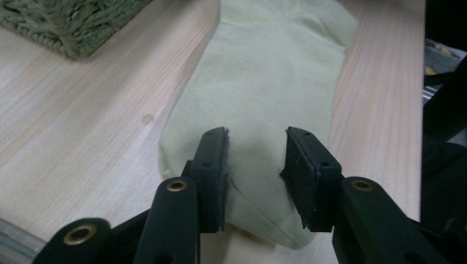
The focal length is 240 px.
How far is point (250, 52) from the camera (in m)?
0.149
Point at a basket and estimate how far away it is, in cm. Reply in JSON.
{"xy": [71, 24], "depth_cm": 11.6}
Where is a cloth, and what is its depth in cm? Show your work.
Pixel: (258, 90)
Opposite edges: (180, 96), (329, 127)
Span in the image = √((329 - 180)² + (127 - 96)²) = 152 px
Real span ≈ 8.2 cm
Distance from the camera = focal length × real span / span in the image = 240 × 8.2 / 152 = 12.9 cm
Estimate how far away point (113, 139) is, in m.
0.116
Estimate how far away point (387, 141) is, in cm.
14.5
